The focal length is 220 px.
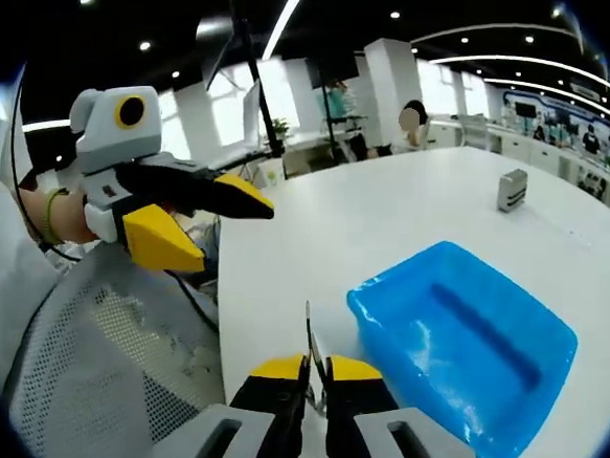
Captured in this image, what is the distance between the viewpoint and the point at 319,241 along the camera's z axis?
0.331 m

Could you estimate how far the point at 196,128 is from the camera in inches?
133.77

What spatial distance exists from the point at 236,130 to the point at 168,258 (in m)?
4.170

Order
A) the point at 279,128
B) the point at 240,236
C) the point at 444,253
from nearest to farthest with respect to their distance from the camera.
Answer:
the point at 444,253
the point at 240,236
the point at 279,128

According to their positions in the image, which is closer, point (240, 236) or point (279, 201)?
point (240, 236)

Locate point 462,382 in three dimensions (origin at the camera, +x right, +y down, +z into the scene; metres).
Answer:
(0.119, 0.112, 0.104)

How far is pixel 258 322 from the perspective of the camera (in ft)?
0.700

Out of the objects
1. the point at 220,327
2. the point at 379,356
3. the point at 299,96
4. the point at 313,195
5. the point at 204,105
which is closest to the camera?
the point at 379,356

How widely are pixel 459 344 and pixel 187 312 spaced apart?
0.872 feet

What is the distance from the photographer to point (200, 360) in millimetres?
165

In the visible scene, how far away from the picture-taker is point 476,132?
1892mm

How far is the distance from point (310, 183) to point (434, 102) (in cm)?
555.9

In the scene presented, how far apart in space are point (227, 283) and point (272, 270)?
0.066 metres

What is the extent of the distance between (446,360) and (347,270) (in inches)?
6.05

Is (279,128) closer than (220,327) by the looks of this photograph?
No

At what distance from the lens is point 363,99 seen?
3935mm

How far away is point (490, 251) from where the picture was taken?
0.220m

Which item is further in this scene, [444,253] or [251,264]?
[251,264]

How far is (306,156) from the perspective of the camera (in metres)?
2.894

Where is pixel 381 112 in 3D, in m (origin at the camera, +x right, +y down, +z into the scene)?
(1.390, -2.210, 3.565)

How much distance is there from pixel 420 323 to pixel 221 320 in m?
0.209

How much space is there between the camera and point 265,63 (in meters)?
3.263

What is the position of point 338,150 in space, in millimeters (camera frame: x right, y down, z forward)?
(334, -809, 2152)
